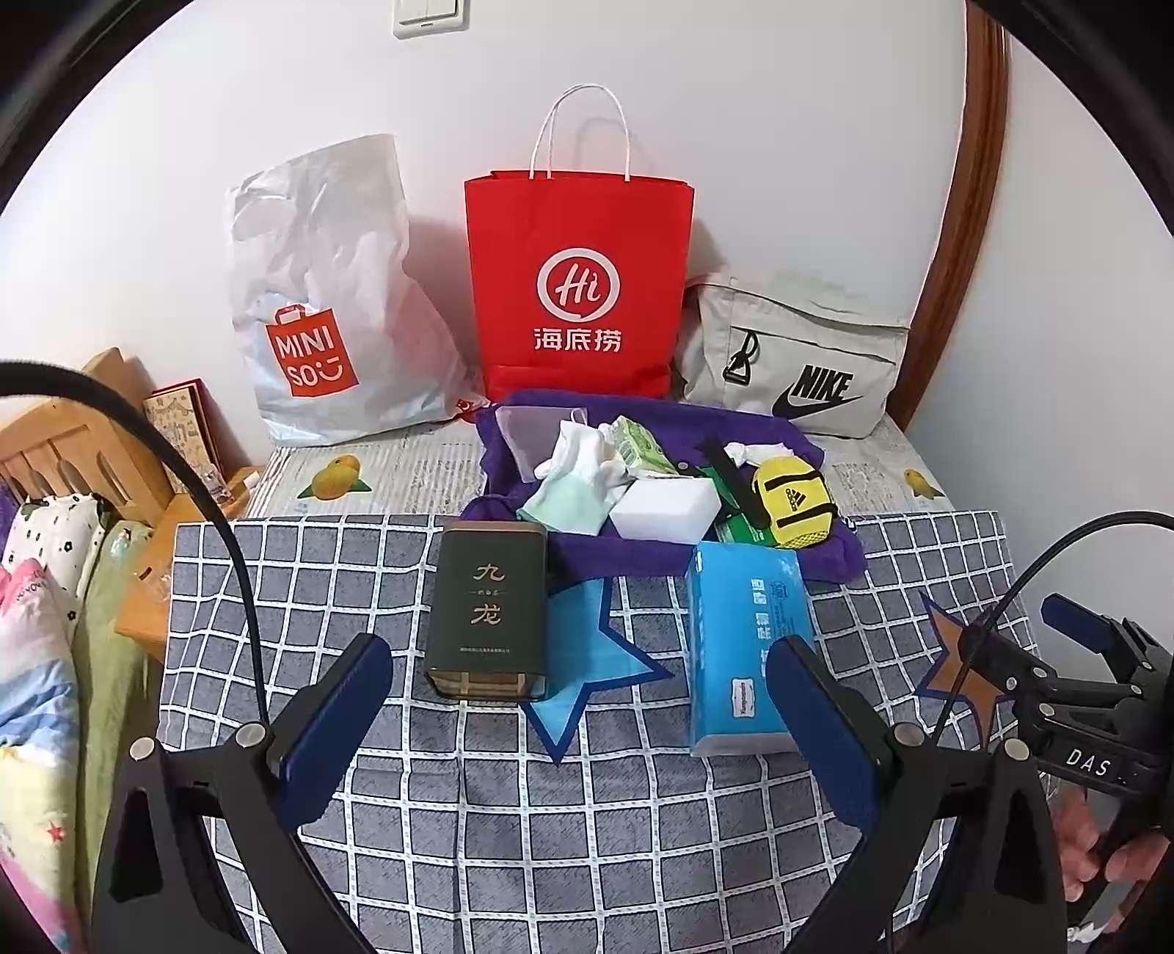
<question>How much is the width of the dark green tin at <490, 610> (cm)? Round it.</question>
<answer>8 centimetres</answer>
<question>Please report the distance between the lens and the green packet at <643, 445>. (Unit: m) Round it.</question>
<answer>0.42 metres</answer>
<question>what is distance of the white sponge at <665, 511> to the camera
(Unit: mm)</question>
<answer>352 millimetres</answer>
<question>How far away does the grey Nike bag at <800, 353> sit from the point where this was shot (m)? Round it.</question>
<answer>0.47 metres</answer>
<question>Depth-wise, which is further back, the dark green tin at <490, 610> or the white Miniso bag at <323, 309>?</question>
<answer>the white Miniso bag</answer>
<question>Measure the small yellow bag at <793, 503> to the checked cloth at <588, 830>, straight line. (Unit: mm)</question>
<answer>338 millimetres</answer>
